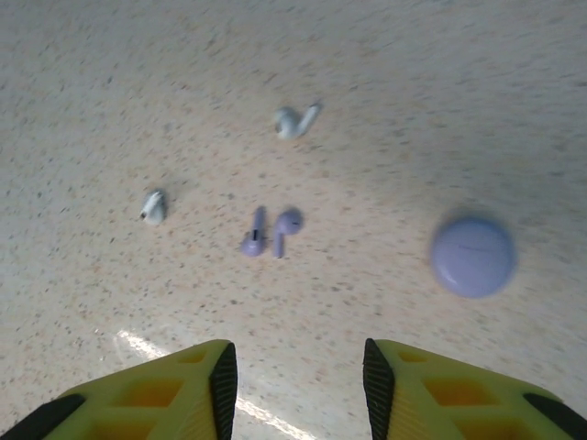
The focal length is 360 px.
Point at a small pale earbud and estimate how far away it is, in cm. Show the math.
Pixel: (153, 213)
Edges: (153, 191), (153, 225)
Size in the image = 225 - 191 = 34 px
Actual size ≈ 2.4 cm
Distance from the camera = focal length * actual size / size in the image = 360 * 2.4 / 34 = 25.4 cm
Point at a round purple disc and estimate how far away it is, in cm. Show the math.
Pixel: (473, 252)
Edges: (473, 217), (473, 297)
Size in the image = 297 - 217 = 80 px
Actual size ≈ 4.8 cm
Distance from the camera = focal length * actual size / size in the image = 360 * 4.8 / 80 = 21.6 cm
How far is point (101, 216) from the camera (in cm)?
27.0
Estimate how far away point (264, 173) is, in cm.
25.4
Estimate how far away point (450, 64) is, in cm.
24.2
